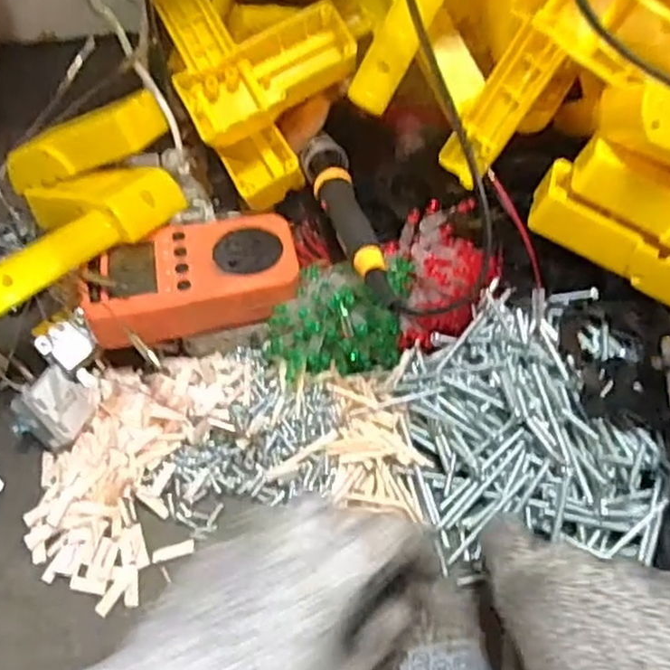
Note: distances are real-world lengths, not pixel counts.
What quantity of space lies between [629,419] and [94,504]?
29.0 centimetres

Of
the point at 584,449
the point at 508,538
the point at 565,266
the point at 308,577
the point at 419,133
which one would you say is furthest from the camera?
the point at 419,133

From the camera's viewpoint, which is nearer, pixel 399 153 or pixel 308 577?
pixel 308 577

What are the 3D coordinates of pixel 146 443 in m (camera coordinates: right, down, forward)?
(-0.105, 0.061, 0.394)

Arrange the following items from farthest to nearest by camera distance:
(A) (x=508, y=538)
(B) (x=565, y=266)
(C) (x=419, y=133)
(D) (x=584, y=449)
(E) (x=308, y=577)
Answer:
(C) (x=419, y=133)
(B) (x=565, y=266)
(D) (x=584, y=449)
(A) (x=508, y=538)
(E) (x=308, y=577)

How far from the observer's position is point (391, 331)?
42.9 cm

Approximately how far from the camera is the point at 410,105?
50.1 centimetres

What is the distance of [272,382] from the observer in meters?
0.421

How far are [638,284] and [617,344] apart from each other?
0.145 ft

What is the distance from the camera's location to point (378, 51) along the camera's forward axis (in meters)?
0.429

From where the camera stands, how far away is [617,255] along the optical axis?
15.93 inches

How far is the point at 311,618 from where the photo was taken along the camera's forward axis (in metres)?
0.247

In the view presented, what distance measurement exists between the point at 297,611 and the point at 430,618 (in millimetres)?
136

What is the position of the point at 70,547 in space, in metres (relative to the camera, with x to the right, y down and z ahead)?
(-0.138, 0.111, 0.369)

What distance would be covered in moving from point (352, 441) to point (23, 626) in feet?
0.632

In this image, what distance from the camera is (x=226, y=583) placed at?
0.259 metres

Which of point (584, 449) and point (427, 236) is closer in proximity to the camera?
point (584, 449)

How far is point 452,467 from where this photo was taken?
1.302 ft

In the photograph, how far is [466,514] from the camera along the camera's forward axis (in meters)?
0.387

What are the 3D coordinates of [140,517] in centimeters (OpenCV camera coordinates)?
(-10.6, 9.9, 38.4)

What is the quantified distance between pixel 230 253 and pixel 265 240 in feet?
0.074

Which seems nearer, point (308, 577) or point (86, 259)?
point (308, 577)

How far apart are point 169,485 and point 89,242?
14.9 cm
